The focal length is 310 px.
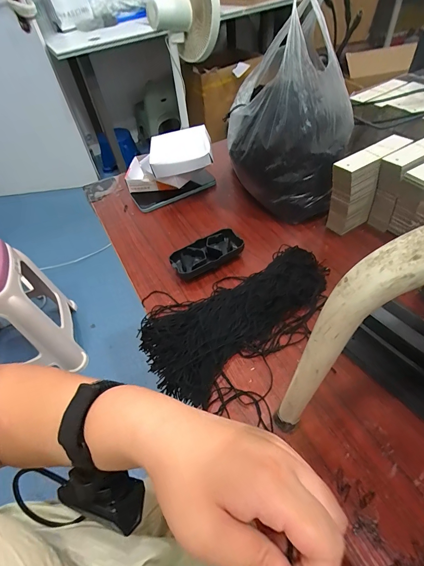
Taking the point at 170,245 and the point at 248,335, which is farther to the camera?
the point at 170,245

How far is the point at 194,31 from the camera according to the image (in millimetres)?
1301

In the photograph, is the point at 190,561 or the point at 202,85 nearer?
the point at 190,561

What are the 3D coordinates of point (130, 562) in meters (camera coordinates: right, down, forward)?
(-0.073, 0.251, 0.274)

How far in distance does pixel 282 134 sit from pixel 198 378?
0.347 metres

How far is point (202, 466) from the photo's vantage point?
0.552ft

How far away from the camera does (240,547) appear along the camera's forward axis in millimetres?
155

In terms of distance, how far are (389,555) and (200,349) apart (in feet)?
0.773

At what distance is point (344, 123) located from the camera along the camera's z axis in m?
0.441

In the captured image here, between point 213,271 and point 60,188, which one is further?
point 60,188

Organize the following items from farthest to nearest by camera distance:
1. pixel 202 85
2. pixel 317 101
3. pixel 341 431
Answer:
1. pixel 202 85
2. pixel 317 101
3. pixel 341 431

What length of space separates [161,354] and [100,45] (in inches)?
66.27

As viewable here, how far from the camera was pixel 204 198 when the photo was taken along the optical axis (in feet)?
1.913

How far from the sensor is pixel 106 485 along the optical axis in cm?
23.4

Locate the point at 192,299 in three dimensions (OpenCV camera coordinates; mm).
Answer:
(-27, 23, 426)

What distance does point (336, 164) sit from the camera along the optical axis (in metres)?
0.420

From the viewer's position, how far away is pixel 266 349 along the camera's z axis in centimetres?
37.0

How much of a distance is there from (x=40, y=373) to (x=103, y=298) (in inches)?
59.23

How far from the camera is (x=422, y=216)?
1.355 feet

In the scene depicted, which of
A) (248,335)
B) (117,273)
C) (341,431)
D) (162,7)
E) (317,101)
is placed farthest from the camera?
(117,273)

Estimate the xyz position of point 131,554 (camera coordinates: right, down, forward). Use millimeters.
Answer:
(-76, 253, 285)

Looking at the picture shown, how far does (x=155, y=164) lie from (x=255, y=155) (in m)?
0.170
